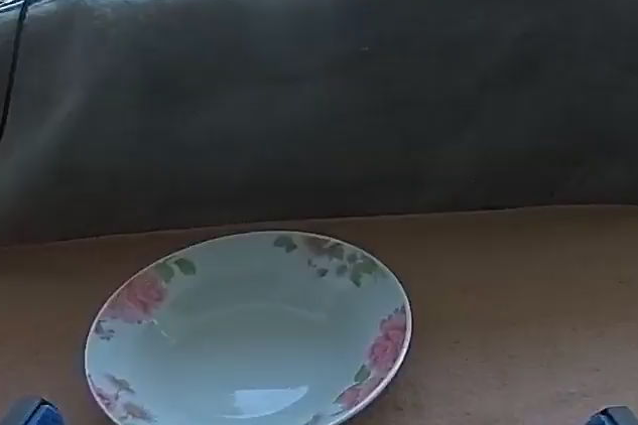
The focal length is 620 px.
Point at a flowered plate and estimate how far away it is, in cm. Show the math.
Position in the image: (250, 342)
Endpoints: (87, 375), (409, 311)
Apparent size = sqrt((409 - 87)^2 + (375 - 311)^2) = 328 px
True size: about 17.5 cm
Depth = focal length * true size / apparent size = 620 * 17.5 / 328 = 33.1 cm
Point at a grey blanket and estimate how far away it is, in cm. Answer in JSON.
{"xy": [289, 93], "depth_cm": 38.4}
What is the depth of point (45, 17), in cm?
36.6
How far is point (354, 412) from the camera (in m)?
0.269
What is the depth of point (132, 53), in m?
0.363
